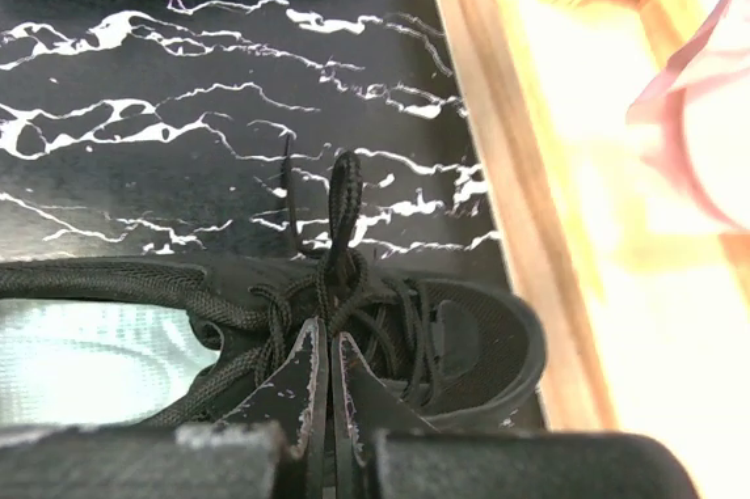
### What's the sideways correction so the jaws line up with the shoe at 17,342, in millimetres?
99 millimeters to the left

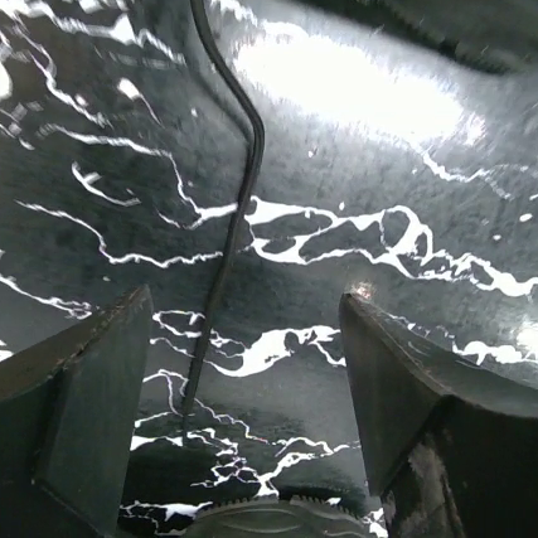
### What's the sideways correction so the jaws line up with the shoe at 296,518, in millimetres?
21 millimeters to the right

